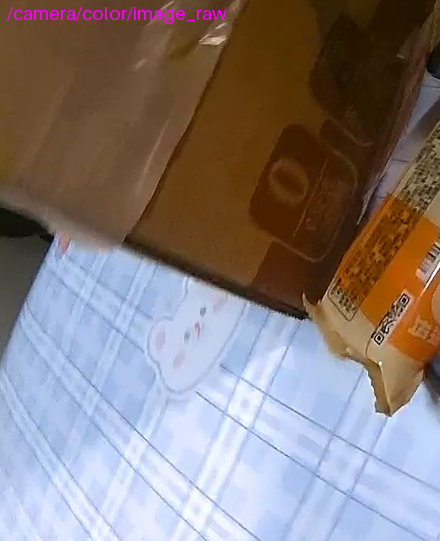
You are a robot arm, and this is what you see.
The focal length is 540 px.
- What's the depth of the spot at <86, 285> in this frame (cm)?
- About 34.2 cm
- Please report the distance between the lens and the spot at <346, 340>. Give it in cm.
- About 15.0 cm
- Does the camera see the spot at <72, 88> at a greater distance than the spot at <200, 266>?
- No
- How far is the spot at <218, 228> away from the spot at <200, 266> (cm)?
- About 1.2 cm
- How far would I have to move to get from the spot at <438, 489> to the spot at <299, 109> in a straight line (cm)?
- About 12.7 cm
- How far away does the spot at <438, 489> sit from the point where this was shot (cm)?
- About 15.0 cm
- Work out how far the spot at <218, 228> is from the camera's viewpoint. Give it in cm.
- About 15.4 cm
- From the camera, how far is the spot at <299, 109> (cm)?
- About 16.1 cm
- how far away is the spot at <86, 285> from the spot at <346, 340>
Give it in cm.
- About 22.7 cm
